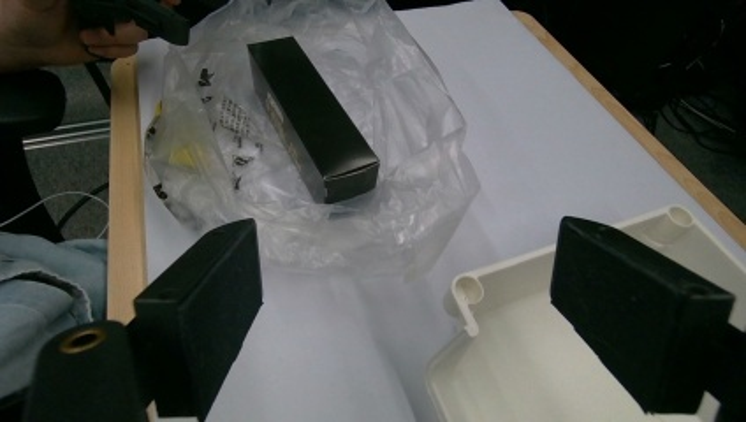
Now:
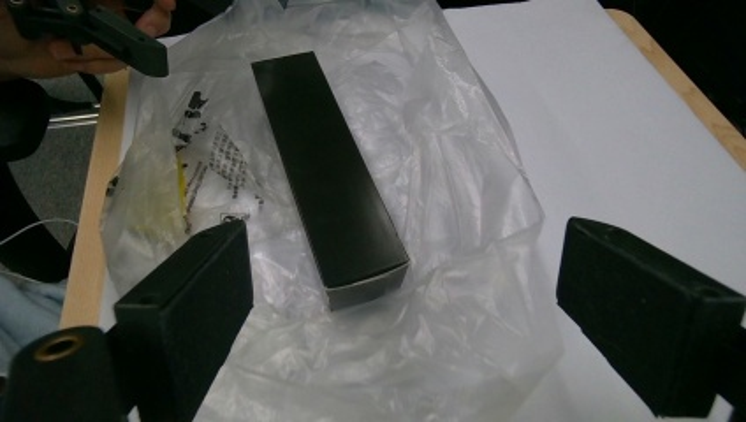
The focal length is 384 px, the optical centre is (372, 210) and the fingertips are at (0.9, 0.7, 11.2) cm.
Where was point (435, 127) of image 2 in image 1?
[388, 76]
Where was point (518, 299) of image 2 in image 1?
[453, 173]
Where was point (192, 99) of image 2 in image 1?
[202, 73]
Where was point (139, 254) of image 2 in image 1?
[181, 176]
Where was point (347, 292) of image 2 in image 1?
[339, 182]
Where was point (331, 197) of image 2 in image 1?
[321, 127]
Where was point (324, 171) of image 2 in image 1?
[314, 111]
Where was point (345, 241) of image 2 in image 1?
[335, 151]
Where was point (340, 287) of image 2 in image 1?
[334, 177]
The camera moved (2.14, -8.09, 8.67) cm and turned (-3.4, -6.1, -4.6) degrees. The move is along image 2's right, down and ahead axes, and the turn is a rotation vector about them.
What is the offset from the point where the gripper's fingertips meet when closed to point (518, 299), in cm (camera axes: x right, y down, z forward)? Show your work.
Match in image 1: (453, 173)
Lens distortion: small
Corrected for the turn = (453, 173) rotated by (3.4, 6.1, 4.6) degrees = (501, 157)
Parallax in y = 157 − 299 = -142 px
Pixels from centre = 157 − 210 = -53 px
Depth = (focal length × move down − pixels from centre × move ahead) ÷ parallax = (384 × (-8.09) − (-53) × 8.67) ÷ (-142) = (-3106.56 − (-459.51)) ÷ (-142) = -2647.05 ÷ (-142) = 18.6 cm
Right of the camera = (x − centre x) × depth ÷ focal length = (518 − 372) × 18.6 ÷ 384 = 7.1 cm
Down from the camera = (y − centre y) × depth ÷ focal length = (299 − 210) × 18.6 ÷ 384 = 4.3 cm
From the fingertips = (right, down, depth) − fingertips = (7.1, 4.3, 18.6) − (0.9, 0.7, 11.2) = (6.2, 3.6, 7.4) cm
If I closed now, would that point be between the fingertips? no
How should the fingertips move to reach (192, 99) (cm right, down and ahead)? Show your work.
Match in image 1: (202, 73)
Lens distortion: small
Corrected for the turn = (202, 73) rotated by (3.4, 6.1, 4.6) degrees = (258, 41)
Parallax in x = 258 − 192 = 66 px
Pixels from centre = 258 − 372 = -114 px
Depth = (focal length × move right − pixels from centre × move ahead) ÷ parallax = (384 × 2.14 − (-114) × 8.67) ÷ 66 = (821.76 − (-988.38)) ÷ 66 = 1810.14 ÷ 66 = 27.4 cm
Right of the camera = (x − centre x) × depth ÷ focal length = (192 − 372) × 27.4 ÷ 384 = -12.8 cm
Down from the camera = (y − centre y) × depth ÷ focal length = (99 − 210) × 27.4 ÷ 384 = -7.9 cm
From the fingertips = (right, down, depth) − fingertips = (-12.8, -7.9, 27.4) − (0.9, 0.7, 11.2) = (-13.7, -8.6, 16.2) cm
If I closed now, would that point be between the fingertips? no
